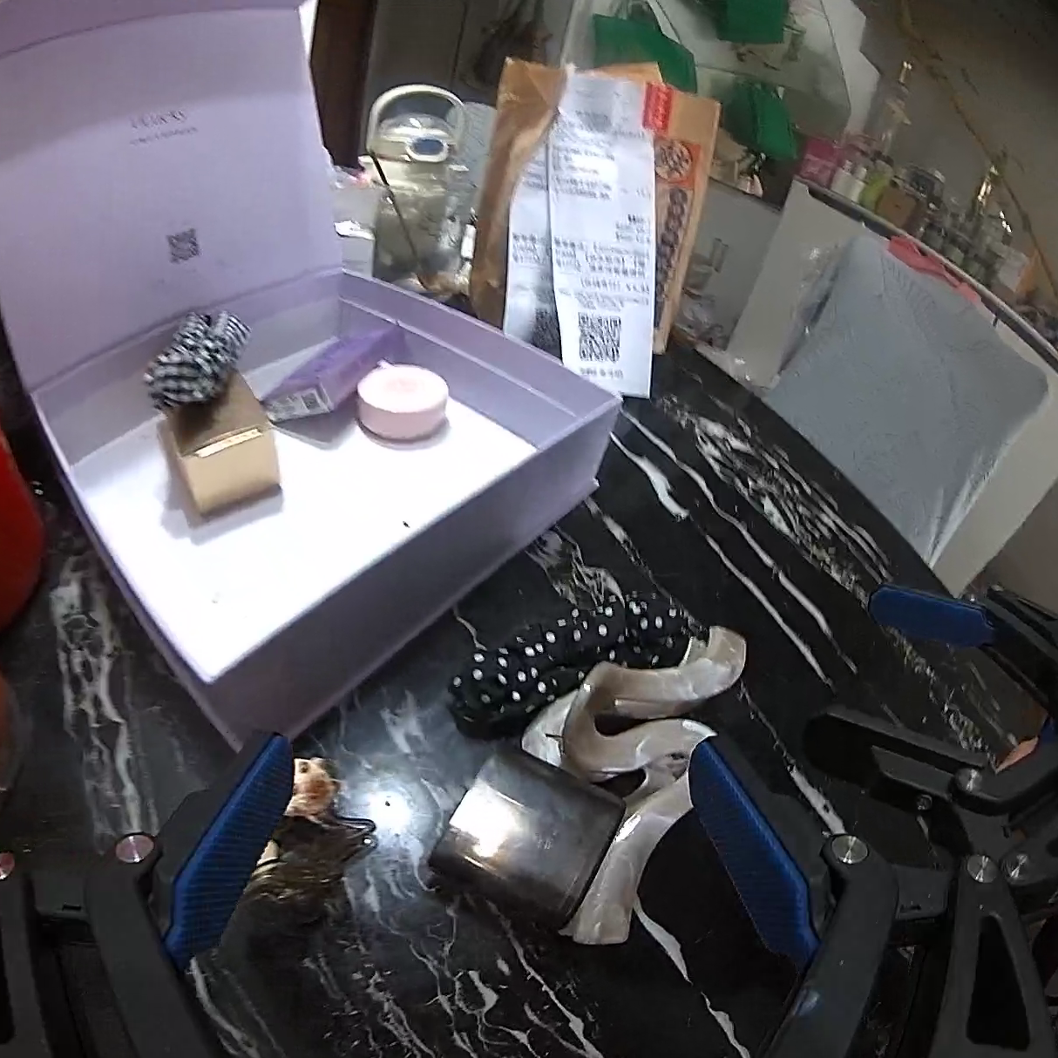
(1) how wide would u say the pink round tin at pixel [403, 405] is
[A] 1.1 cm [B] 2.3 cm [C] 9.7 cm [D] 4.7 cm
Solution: D
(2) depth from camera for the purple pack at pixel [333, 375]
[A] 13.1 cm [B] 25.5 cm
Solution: B
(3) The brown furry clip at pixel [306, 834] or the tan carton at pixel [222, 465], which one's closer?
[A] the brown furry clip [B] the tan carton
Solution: A
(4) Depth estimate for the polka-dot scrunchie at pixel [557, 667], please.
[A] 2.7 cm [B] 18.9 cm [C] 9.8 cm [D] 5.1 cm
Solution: B
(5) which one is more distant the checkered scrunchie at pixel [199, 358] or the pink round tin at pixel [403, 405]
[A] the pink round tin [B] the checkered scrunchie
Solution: A
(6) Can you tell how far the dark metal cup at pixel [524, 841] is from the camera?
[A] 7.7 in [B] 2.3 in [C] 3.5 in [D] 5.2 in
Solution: D
